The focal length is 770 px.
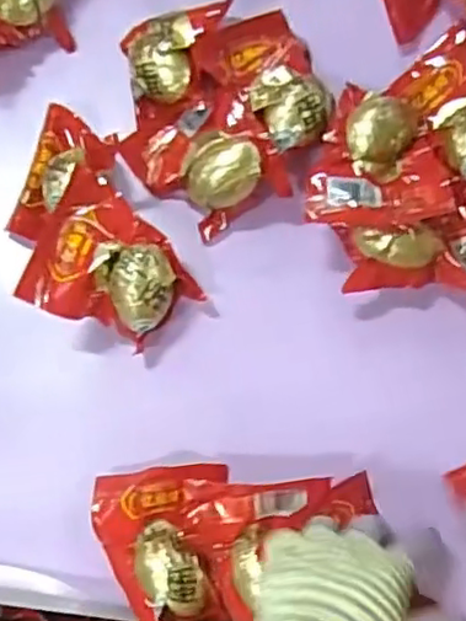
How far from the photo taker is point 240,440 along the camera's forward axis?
0.546m

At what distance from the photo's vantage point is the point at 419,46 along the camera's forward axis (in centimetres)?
59.5

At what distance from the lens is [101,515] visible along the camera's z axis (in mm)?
504

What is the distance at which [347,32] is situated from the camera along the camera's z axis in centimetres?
59.5

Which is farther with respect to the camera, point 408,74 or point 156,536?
point 408,74

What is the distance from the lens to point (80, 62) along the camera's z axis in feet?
2.008

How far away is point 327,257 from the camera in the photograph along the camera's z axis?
55.4cm

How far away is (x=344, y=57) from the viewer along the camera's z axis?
1.952ft

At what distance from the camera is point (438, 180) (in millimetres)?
520

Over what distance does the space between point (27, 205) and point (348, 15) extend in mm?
274

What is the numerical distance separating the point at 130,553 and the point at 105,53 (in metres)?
0.379

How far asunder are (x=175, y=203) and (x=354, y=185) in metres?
0.131

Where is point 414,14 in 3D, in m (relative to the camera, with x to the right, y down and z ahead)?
(0.130, -0.210, 0.584)

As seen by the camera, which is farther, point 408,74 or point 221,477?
point 408,74

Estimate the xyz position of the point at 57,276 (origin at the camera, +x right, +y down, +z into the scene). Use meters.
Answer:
(-0.117, -0.022, 0.511)

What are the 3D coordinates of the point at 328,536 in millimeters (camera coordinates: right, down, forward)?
(58, 136, 449)

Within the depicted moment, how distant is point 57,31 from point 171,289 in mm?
227

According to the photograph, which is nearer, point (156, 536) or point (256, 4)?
point (156, 536)

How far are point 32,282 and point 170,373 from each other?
117 millimetres

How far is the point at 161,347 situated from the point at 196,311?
3.6cm

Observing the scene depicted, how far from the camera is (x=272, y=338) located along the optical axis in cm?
55.3
